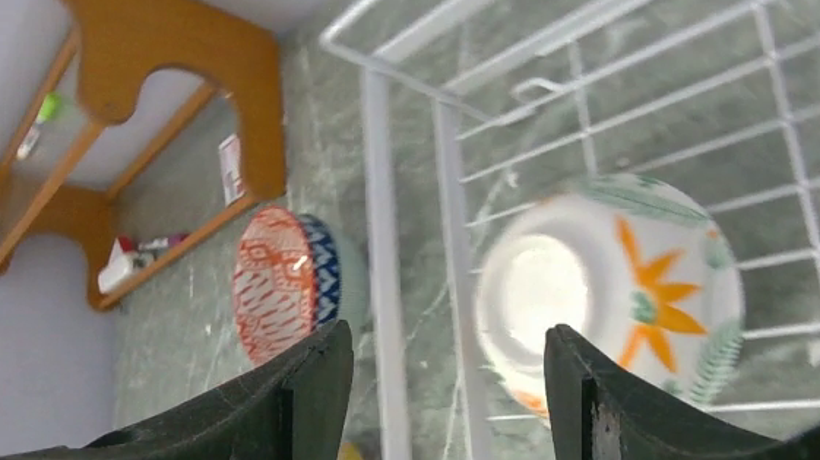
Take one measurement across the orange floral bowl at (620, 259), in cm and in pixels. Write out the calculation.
Real span ~ 10.4 cm
Edge pixels: (476, 306), (739, 282)
Apparent span = sqrt((739 - 476)**2 + (306 - 282)**2) = 264 px
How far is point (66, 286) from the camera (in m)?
0.839
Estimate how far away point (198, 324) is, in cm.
66.0
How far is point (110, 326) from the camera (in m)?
0.866
